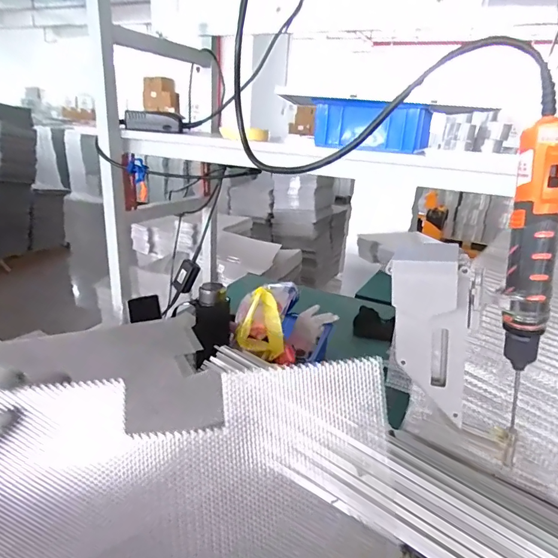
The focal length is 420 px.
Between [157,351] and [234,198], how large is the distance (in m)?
2.123

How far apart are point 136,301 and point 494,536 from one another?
78.1 centimetres

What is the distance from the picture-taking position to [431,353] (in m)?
0.399

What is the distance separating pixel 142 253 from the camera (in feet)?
8.638

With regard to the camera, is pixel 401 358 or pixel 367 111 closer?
pixel 401 358

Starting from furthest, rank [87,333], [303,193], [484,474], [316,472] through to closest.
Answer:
[303,193]
[87,333]
[316,472]
[484,474]

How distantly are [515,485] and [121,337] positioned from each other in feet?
2.282

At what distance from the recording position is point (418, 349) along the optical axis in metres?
0.401

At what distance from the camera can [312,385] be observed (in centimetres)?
66.9

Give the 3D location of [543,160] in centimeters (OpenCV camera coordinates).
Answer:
(19.6, -8.8, 30.7)

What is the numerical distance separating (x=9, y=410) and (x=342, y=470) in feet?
1.594

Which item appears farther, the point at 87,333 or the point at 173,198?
the point at 173,198

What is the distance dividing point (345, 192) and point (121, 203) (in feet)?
7.268

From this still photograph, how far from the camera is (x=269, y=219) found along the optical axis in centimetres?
289.0

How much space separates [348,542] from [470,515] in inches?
6.89

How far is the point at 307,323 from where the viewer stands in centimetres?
111.8

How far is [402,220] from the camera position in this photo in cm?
221.3

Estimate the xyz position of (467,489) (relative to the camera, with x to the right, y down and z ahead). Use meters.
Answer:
(0.268, 0.298, 0.589)

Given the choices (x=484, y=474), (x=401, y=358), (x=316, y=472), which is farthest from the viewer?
(x=316, y=472)

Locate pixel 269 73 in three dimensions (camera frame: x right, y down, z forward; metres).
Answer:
(-0.017, -0.384, 0.781)

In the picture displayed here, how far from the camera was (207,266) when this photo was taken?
1231mm

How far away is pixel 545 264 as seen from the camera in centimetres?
33.4
